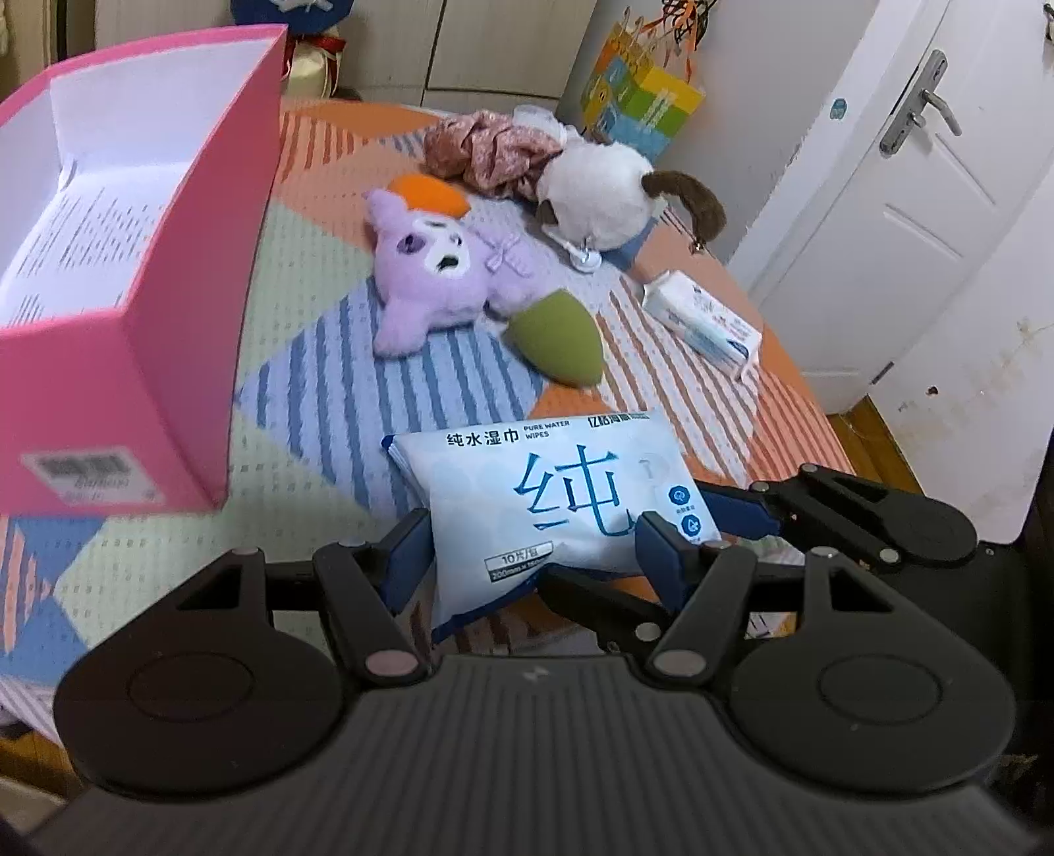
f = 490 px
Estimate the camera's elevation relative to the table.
180 millimetres
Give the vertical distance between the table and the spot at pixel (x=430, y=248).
36 millimetres
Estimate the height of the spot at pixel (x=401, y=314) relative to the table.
23 millimetres
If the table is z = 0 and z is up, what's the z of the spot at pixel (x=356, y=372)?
0 millimetres
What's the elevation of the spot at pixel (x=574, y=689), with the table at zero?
122 millimetres
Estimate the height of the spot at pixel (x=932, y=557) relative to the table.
100 millimetres
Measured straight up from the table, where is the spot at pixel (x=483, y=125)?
58 millimetres
